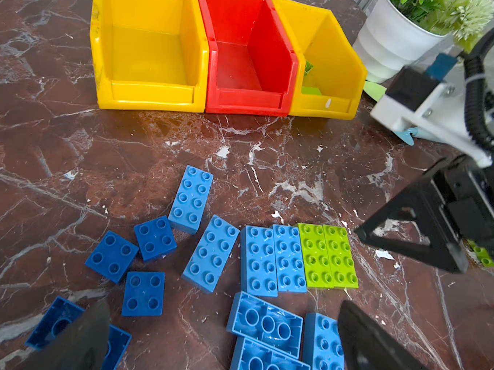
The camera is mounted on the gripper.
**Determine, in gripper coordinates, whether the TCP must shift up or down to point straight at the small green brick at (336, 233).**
To aim directly at the small green brick at (336, 233), the end effector must shift, in its own frame, down.

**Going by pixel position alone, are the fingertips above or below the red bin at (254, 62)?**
The fingertips appear below the red bin at (254, 62) in the image.

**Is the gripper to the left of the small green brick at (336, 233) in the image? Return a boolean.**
True

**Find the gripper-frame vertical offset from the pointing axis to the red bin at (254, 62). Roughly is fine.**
The up/down move of the end effector in its own frame that lines it up with the red bin at (254, 62) is 6 cm up.

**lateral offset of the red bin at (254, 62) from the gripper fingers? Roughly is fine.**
Roughly 6 cm right for the red bin at (254, 62).

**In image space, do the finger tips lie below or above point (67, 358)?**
The finger tips appear above point (67, 358) in the image.

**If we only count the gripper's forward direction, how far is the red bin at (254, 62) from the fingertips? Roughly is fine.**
Still 38 cm.

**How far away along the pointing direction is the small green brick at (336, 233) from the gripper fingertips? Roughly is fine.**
Estimated 17 cm.

